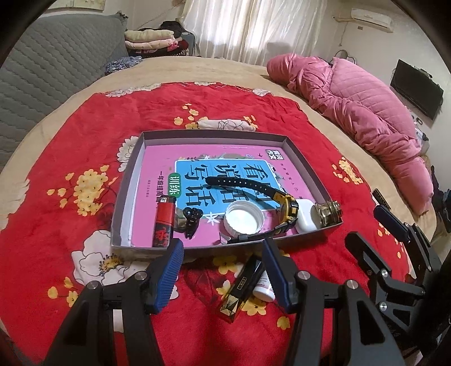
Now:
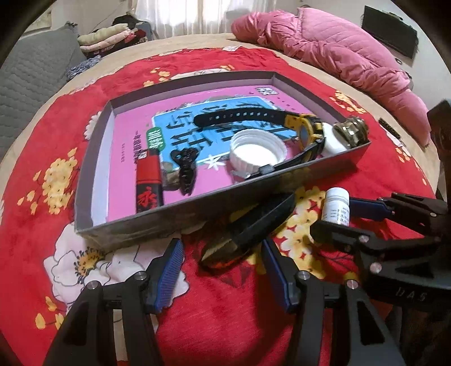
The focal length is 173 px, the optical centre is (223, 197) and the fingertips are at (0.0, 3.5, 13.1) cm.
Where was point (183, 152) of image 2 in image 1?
[192, 211]
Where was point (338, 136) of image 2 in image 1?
[313, 215]
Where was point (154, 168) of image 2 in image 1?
[170, 213]
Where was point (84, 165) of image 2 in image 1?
[120, 194]
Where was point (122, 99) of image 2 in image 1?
[154, 134]
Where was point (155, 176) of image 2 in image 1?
[169, 220]
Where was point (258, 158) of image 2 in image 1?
[242, 225]
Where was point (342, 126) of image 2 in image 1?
[318, 208]
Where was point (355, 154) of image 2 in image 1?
[322, 232]
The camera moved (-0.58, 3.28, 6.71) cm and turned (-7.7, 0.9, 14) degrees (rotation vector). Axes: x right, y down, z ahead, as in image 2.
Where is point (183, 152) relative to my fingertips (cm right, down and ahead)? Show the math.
In image 1: (192, 211)
Lens distortion: too large to triangulate
Depth by eye ≈ 12.8 cm
Right of the camera ≈ -3.1 cm
Down from the camera ≈ -3.4 cm
Offset = (right, down, depth) - fingertips = (-3.1, -3.4, 12.8) - (0.0, 3.5, 13.1) = (-3.1, -6.9, -0.3) cm
Between the fingers? no
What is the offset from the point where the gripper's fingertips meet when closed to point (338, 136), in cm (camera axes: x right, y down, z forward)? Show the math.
In image 1: (313, 215)
Lens distortion: too large to triangulate
Depth by eye ≈ 15.2 cm
Right of the camera ≈ 12.6 cm
Down from the camera ≈ -6.7 cm
Offset = (right, down, depth) - fingertips = (12.6, -6.7, 15.2) - (0.0, 3.5, 13.1) = (12.6, -10.2, 2.1) cm
Between the fingers? no
